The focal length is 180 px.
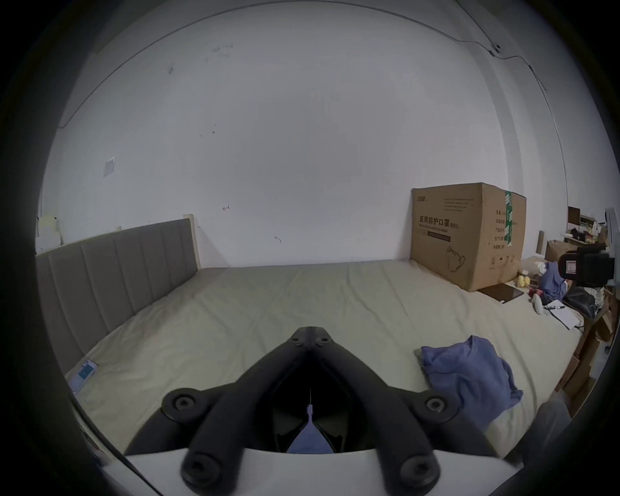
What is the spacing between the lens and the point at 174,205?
1035mm

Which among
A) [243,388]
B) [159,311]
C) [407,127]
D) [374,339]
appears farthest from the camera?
[407,127]

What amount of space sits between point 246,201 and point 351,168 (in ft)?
2.25

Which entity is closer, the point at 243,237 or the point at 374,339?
the point at 374,339

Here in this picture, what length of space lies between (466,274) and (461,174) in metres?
0.96

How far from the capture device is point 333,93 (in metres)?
0.92

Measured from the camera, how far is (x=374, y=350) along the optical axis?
1.315 ft

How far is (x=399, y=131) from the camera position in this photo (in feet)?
3.24

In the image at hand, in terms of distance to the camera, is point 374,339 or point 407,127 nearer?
point 374,339

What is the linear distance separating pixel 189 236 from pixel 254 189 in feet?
1.71

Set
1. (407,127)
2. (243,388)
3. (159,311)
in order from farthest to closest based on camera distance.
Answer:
(407,127) > (159,311) > (243,388)

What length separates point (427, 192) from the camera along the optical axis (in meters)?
0.93

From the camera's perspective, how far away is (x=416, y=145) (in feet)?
3.32

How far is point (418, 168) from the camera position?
41.54 inches

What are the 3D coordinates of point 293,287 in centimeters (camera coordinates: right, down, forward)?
(-7.7, 17.5, 80.4)

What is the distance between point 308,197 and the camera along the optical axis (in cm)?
108.5

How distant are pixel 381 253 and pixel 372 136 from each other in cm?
77.8

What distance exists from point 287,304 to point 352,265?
1.787ft

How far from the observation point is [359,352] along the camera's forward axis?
402mm

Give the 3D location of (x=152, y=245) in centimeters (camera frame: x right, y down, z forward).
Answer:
(-75.8, -1.7, 67.1)

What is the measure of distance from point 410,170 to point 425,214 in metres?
0.33

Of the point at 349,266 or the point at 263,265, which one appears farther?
the point at 263,265

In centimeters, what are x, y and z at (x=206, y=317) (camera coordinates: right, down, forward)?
(-36.6, 24.4, 55.1)
